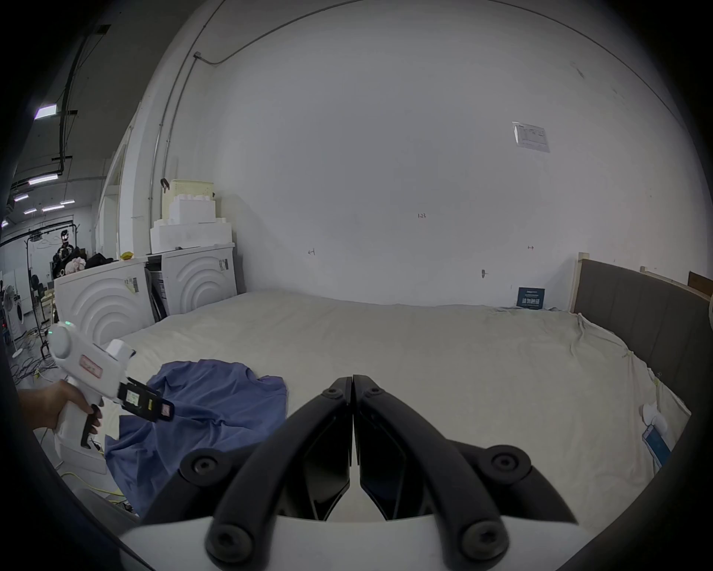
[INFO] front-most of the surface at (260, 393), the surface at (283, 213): The surface at (260, 393)
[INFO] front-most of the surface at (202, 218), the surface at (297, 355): The surface at (297, 355)
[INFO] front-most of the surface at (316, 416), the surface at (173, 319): The surface at (316, 416)
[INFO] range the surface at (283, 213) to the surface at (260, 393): 115.1 cm
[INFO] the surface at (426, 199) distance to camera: 99.4 cm
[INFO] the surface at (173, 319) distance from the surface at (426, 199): 140.2 cm
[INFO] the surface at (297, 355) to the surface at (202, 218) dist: 115.9 cm
